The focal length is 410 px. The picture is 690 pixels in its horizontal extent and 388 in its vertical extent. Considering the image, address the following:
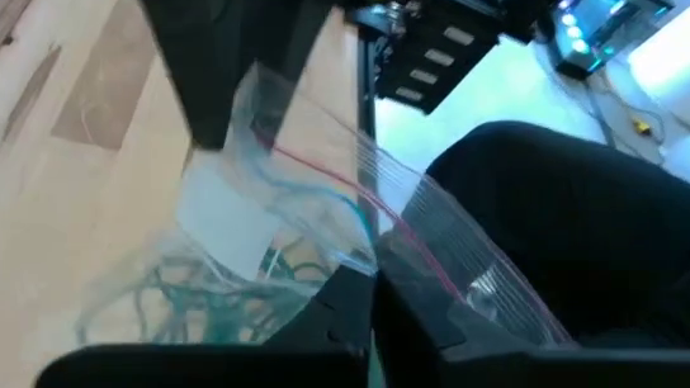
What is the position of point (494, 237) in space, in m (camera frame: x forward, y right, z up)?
(0.603, 0.216, -0.064)

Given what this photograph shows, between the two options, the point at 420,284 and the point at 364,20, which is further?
the point at 364,20

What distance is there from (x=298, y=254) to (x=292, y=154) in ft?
0.291

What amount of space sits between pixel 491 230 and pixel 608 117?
6.597ft

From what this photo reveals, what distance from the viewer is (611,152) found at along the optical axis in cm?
60.6

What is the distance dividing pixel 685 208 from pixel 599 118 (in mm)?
1855

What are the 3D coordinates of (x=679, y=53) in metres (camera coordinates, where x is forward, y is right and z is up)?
(2.413, 1.912, 0.802)

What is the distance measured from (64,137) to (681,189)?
2.371ft

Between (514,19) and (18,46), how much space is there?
573mm

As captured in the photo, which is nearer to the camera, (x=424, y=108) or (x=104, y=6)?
(x=104, y=6)

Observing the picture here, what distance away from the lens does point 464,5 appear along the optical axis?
553 millimetres

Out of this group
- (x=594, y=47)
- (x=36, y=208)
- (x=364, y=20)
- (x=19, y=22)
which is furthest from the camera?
(x=594, y=47)

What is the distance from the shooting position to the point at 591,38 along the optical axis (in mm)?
2198

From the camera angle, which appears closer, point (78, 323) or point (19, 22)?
point (78, 323)

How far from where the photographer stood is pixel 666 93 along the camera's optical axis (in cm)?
250.6

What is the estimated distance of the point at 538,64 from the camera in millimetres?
2159

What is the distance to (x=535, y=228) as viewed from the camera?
58.0cm

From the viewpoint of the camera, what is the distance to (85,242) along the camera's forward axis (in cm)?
24.2

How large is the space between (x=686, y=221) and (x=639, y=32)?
2391 mm

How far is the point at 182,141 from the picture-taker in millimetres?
305

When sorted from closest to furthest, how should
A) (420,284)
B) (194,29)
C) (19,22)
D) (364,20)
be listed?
(420,284) → (194,29) → (19,22) → (364,20)

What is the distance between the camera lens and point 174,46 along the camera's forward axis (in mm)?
117

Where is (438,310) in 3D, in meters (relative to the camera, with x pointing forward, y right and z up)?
(0.070, 0.016, -0.020)
